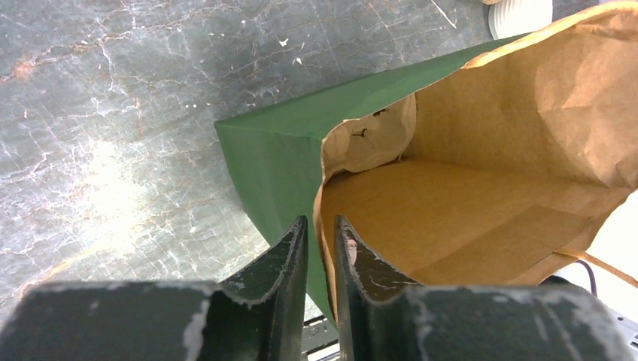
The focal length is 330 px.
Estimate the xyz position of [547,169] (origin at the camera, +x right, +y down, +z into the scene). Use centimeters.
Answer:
(17.1, -0.9, 24.8)

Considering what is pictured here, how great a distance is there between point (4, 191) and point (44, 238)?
1.99 inches

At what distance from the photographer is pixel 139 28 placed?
299mm

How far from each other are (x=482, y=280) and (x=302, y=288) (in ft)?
0.399

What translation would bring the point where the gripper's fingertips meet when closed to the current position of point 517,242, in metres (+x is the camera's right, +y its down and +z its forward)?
(0.124, 0.020, 0.055)

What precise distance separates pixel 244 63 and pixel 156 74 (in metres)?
0.087

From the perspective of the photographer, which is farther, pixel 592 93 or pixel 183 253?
pixel 183 253

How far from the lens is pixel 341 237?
0.114 meters

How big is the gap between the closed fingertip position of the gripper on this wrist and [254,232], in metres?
0.251

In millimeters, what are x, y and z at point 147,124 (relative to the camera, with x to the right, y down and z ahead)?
(-173, -56, 316)

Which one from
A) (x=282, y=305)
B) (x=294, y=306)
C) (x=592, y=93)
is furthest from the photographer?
(x=592, y=93)

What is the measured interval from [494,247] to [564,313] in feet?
0.641

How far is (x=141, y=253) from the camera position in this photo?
334 millimetres

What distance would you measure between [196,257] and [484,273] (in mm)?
292

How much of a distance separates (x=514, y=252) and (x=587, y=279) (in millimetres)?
520

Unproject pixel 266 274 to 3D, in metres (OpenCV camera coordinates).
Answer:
(-0.014, 0.023, 0.081)

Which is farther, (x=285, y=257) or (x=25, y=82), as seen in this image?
(x=25, y=82)

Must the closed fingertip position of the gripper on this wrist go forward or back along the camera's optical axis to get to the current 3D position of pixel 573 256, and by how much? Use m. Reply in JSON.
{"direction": "forward", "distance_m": 0.035}

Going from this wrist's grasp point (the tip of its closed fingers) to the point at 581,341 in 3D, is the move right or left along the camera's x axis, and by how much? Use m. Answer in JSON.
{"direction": "right", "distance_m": 0.026}

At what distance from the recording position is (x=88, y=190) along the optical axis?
1.001ft

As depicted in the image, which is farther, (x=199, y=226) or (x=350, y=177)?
(x=350, y=177)

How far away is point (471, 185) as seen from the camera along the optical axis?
0.285 metres

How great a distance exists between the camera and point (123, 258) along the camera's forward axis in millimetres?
329

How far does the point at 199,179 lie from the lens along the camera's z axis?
13.63 inches

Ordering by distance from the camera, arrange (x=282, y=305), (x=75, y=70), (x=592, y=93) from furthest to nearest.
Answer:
(x=75, y=70), (x=592, y=93), (x=282, y=305)

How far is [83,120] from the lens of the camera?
0.294 metres

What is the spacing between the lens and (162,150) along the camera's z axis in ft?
1.068
